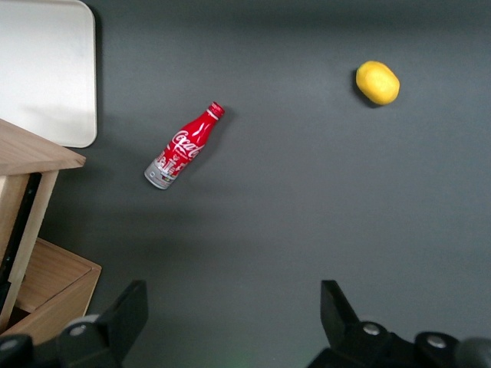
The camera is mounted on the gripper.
Query: How long is the yellow lemon, as best you can tell? (in cm)
Result: My estimate is 8.4 cm.
Query: Quick check: how far is the red cola bottle located at (x=184, y=146) from the yellow lemon located at (x=377, y=82)? (in cm)
Result: Somewhere around 35.4 cm.
Query: will need to grip the red cola bottle, how wide is it
(in cm)
Result: Probably around 5.5 cm.
Query: What would a ruler say the red cola bottle is, lengthwise? (in cm)
Result: Probably 19.5 cm.
